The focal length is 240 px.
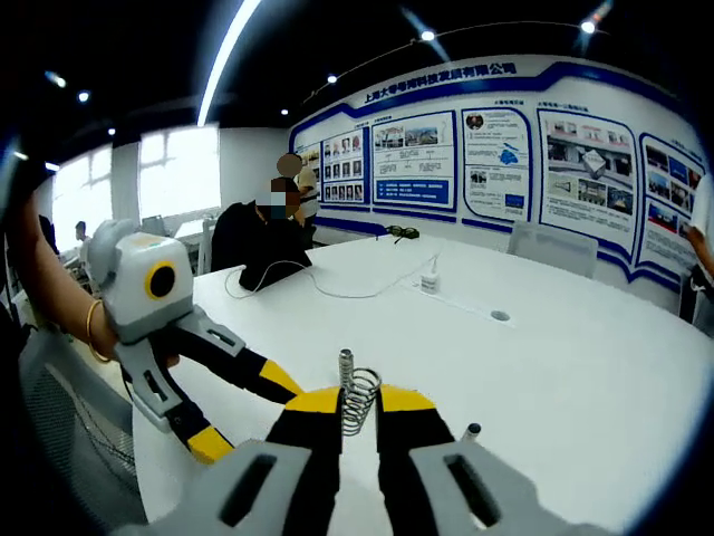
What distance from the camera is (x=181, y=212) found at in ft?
10.792

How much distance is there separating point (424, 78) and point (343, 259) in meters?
2.484

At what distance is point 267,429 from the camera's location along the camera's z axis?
0.620ft

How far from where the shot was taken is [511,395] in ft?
0.714

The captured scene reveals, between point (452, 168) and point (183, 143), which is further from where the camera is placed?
point (183, 143)

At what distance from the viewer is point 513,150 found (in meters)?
1.496

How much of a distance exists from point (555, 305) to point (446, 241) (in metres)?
0.671

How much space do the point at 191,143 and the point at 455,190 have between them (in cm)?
448.0

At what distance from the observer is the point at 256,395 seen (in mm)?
232

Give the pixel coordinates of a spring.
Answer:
(360, 402)

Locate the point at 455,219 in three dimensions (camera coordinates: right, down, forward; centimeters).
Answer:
(95.2, -56.8, 217.8)

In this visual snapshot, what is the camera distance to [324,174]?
358.3 cm

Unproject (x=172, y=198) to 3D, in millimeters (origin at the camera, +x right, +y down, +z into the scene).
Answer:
(-3449, -1421, 3082)

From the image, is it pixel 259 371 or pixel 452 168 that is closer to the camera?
pixel 259 371

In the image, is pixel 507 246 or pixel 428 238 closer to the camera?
pixel 428 238

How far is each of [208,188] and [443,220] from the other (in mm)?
4086

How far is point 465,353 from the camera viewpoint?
309mm

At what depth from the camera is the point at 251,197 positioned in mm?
4186
